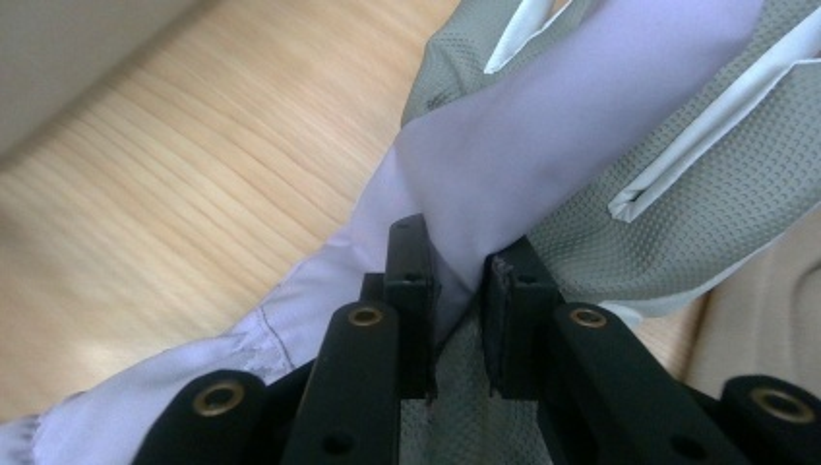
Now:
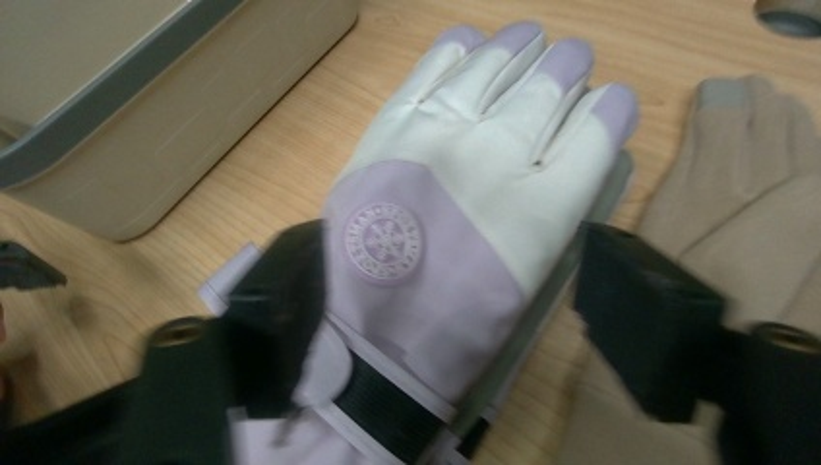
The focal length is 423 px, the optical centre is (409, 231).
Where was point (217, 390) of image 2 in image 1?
on the gripper
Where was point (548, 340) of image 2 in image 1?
hidden
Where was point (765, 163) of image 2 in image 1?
out of view
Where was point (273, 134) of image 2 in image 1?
[217, 37]
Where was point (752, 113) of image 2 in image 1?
out of view
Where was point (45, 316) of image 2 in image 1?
out of view
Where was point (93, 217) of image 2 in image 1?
out of view
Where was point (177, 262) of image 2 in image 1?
[52, 217]
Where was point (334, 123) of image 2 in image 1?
[309, 31]
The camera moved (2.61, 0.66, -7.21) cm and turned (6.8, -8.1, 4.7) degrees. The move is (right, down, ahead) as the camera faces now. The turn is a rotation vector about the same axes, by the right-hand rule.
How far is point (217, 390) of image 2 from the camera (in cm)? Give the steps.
Same point in image 1: it moves with the camera, so can't triangulate
Depth by eye: about 5.4 cm
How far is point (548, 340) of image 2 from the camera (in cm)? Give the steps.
Same point in image 1: hidden, so can't triangulate
Depth by eye: about 19.2 cm
